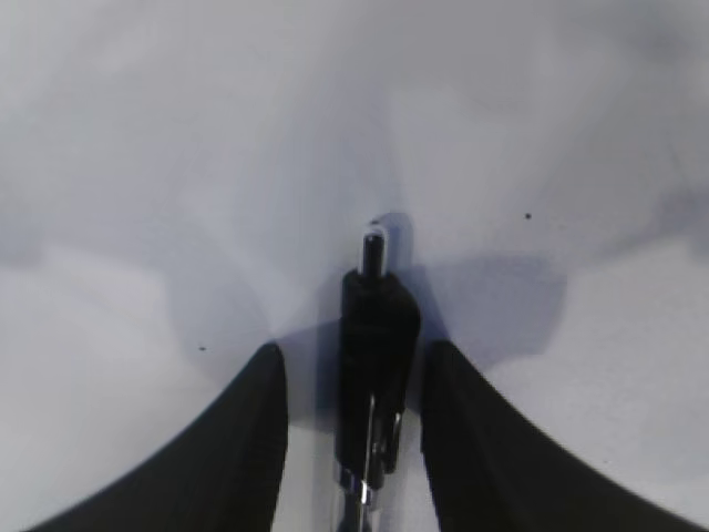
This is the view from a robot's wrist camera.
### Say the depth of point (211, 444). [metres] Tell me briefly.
The camera sees point (211, 444) at a depth of 0.08 m.

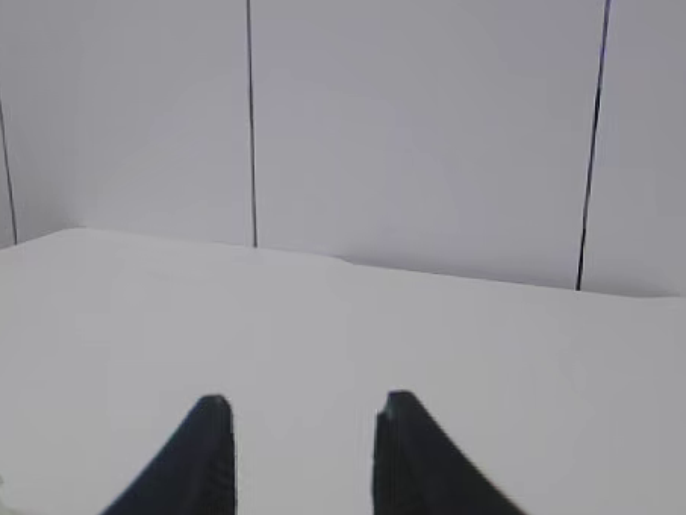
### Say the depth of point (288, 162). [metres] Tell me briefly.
The camera sees point (288, 162) at a depth of 0.91 m.

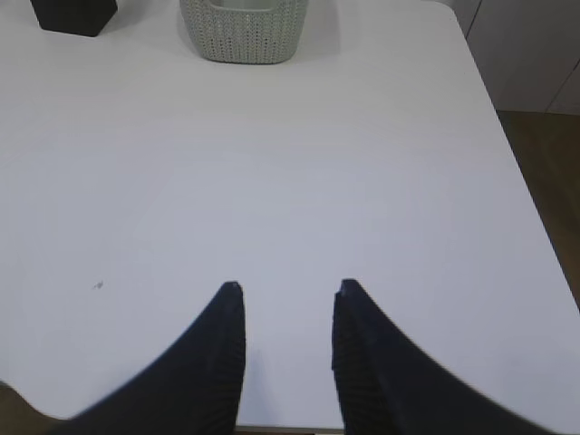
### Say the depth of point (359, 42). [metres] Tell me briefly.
The camera sees point (359, 42) at a depth of 0.59 m.

